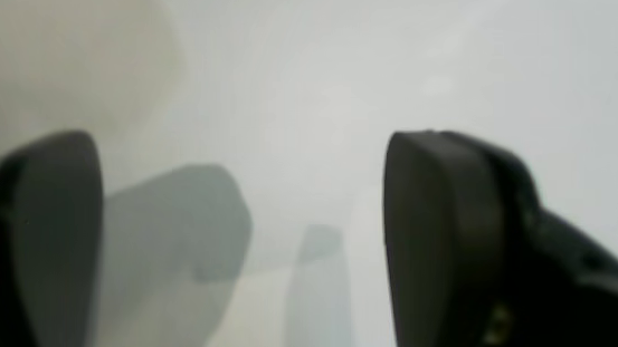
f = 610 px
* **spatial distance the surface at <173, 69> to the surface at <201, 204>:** 0.04 m
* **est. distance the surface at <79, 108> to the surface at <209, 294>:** 0.06 m
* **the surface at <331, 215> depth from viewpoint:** 0.17 m
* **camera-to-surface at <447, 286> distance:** 0.08 m
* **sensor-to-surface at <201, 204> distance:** 0.16 m
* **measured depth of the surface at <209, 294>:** 0.16 m
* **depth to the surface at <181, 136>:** 0.16 m
